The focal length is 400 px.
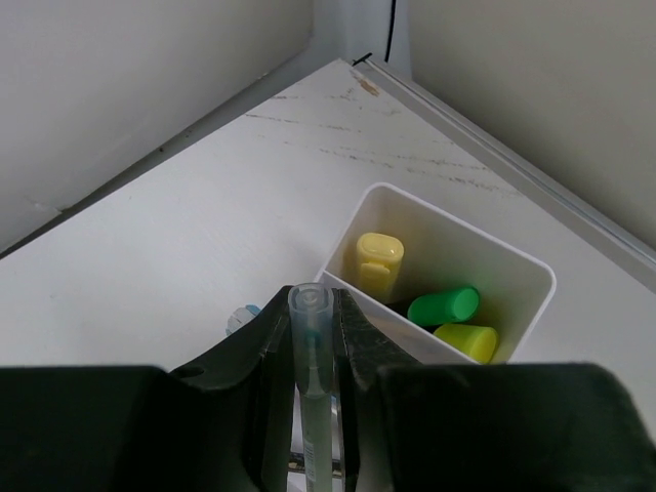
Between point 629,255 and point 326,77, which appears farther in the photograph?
point 326,77

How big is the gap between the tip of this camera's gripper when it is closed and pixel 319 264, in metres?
0.177

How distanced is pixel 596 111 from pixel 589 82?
23 mm

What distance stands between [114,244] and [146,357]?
0.355 feet

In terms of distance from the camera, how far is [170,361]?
29.3 cm

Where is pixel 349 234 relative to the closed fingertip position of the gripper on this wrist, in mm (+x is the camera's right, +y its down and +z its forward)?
(15, -25, 54)

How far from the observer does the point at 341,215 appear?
1.141 ft

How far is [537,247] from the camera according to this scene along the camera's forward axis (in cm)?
32.6

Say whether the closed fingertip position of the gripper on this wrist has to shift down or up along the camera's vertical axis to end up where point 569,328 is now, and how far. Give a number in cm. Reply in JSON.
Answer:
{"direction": "down", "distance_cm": 4.1}

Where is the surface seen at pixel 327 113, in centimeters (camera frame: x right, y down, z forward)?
(-0.3, -14.0, 40.5)

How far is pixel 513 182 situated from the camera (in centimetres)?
36.3

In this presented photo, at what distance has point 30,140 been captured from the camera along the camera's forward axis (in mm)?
352

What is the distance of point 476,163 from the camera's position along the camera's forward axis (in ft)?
1.208

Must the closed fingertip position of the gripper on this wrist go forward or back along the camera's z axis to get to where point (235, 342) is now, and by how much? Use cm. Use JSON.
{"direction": "back", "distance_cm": 5.7}

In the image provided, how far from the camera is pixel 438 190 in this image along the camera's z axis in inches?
14.02

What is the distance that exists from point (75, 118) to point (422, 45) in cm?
36.4

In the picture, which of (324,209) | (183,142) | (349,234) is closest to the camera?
(349,234)

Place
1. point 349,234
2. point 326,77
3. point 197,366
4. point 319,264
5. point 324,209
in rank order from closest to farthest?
point 197,366 → point 349,234 → point 319,264 → point 324,209 → point 326,77

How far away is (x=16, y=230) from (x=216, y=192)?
21.1cm

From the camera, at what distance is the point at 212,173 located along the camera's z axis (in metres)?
0.374

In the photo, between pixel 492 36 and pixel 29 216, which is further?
pixel 29 216

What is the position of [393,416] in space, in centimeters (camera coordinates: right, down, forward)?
(0.5, 1.3, 3.2)

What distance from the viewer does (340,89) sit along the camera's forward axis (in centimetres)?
42.0

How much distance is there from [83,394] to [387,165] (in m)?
0.358

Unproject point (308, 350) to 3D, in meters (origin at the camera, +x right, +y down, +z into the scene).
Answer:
(-0.007, 0.030, 0.124)

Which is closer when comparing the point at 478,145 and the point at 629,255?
the point at 629,255

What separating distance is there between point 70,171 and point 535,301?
1.395 ft
